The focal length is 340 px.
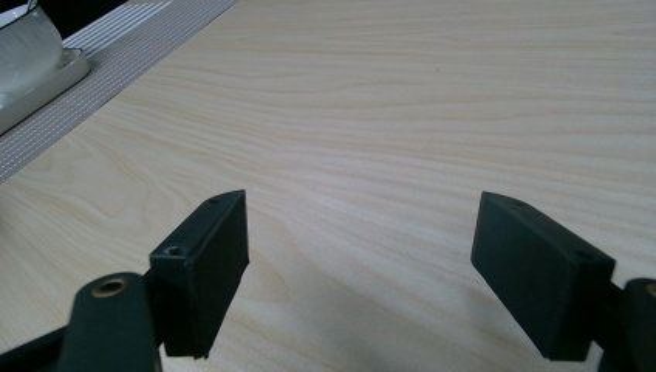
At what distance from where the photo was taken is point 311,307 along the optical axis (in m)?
0.12

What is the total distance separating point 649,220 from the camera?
111 millimetres

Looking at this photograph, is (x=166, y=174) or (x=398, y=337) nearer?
(x=398, y=337)

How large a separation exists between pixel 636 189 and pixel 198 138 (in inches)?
8.70

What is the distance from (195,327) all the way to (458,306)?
0.08 metres

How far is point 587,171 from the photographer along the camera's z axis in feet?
0.42

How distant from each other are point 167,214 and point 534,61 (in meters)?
0.21

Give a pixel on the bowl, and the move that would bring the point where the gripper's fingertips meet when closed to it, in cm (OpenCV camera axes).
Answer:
[25,34], offset (-30.8, -15.6, 21.9)

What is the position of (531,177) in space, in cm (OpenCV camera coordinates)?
(8.1, -0.3, 13.3)

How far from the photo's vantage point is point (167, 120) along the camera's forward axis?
0.818 feet

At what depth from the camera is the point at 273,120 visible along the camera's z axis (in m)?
0.21

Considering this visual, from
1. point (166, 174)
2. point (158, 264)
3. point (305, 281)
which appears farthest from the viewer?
point (166, 174)

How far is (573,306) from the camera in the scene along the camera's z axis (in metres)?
0.06

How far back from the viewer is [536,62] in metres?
0.18

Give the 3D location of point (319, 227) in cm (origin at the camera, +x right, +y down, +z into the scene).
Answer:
(-0.3, 1.8, 14.6)

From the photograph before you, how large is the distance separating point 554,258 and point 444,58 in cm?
16.6

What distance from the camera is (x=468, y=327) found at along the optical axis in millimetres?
105

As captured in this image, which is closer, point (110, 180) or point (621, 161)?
point (621, 161)
